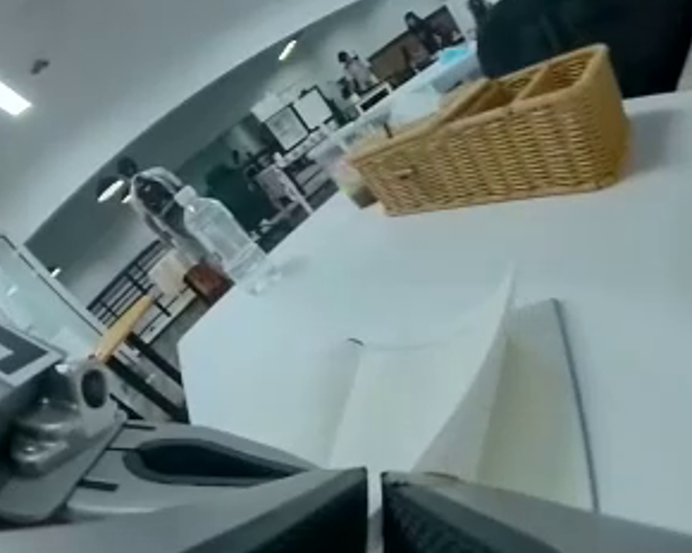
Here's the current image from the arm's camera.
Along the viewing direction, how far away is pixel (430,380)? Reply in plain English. The distance from the camera to pixel (430,380) is 21.7 centimeters.
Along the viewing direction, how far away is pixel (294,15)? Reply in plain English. The distance from the camera to pixel (294,15) is 427.5 centimeters.
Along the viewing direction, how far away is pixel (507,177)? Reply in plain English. The distance from the camera to pixel (507,177) is 30.8 centimeters.
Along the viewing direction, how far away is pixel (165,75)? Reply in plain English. The distance from the camera to pixel (165,75) is 391.1 centimeters.
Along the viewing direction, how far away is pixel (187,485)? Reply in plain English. The distance from the camera to pixel (187,485) is 11.5 centimeters.
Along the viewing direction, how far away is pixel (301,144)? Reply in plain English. The distance from the camera to pixel (301,144) is 429.2 centimeters.
